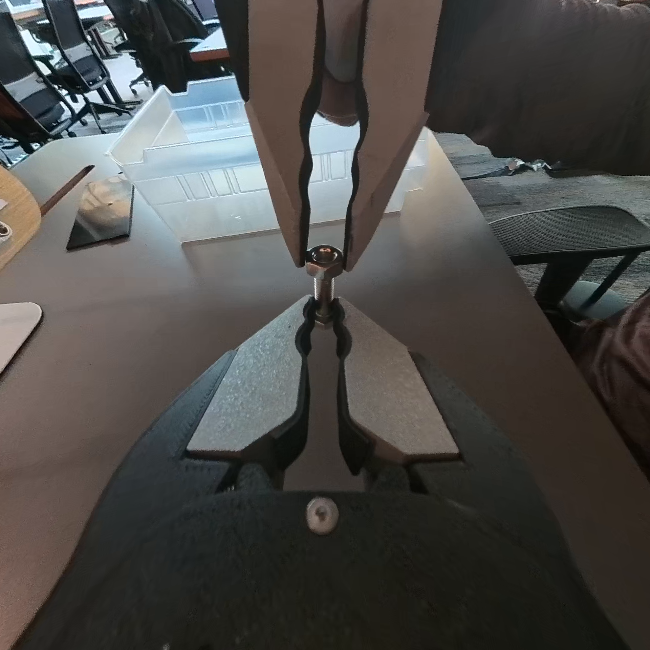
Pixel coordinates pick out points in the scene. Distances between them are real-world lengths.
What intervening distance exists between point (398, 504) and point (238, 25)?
152 mm

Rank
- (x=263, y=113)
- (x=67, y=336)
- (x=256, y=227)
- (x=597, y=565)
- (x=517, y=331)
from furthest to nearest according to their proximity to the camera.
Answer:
1. (x=256, y=227)
2. (x=67, y=336)
3. (x=517, y=331)
4. (x=597, y=565)
5. (x=263, y=113)

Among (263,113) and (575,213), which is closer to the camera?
(263,113)

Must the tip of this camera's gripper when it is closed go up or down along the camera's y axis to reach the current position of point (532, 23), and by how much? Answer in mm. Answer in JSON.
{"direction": "up", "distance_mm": 182}

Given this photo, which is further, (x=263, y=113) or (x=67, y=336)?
(x=67, y=336)

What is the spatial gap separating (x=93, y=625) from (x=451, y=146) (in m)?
2.591

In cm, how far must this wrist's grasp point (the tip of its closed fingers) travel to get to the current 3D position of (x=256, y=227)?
20.9

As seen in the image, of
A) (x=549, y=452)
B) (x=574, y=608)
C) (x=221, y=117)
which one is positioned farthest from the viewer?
(x=221, y=117)

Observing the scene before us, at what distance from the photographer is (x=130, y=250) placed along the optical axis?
0.324 m

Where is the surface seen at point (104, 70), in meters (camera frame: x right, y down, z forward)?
(-2.272, -2.624, 2.809)

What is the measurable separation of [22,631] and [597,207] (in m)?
0.688

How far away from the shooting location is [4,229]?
7.93 inches

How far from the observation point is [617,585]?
0.130 metres

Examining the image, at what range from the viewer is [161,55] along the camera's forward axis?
1.415m

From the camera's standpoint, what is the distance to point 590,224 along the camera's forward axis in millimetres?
372

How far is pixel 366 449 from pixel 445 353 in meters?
0.164

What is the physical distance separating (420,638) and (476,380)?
0.606ft

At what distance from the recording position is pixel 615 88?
0.202 metres

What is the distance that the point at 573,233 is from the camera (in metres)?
0.361

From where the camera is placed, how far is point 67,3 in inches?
92.16

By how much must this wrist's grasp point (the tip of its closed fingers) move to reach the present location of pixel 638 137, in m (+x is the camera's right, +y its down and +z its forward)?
(0.258, -0.139, 0.071)

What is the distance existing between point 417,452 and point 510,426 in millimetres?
152

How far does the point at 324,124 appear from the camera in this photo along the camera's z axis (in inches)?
9.34

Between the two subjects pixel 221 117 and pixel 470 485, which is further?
pixel 221 117

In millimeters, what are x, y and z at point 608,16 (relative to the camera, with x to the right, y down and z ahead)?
(192, -208, 184)

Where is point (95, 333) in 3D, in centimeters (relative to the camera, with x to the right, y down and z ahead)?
(-21.1, 0.8, 25.1)

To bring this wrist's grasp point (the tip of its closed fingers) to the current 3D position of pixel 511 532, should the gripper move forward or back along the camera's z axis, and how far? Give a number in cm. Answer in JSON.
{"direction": "back", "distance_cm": 10.1}
